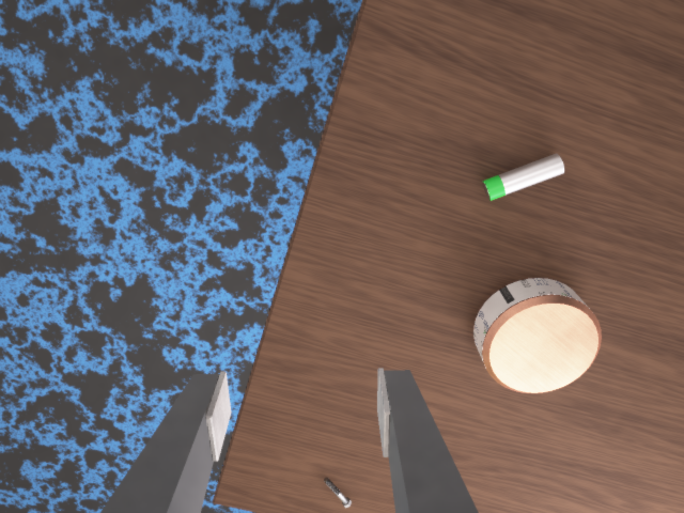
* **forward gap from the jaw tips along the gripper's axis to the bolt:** 20.9 cm
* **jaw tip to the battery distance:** 23.6 cm
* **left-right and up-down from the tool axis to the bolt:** right 1.2 cm; down 28.5 cm
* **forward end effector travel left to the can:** 17.4 cm
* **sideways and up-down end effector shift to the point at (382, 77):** right 4.1 cm; up 7.5 cm
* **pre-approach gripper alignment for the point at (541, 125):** right 14.6 cm; up 4.6 cm
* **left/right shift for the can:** right 15.3 cm
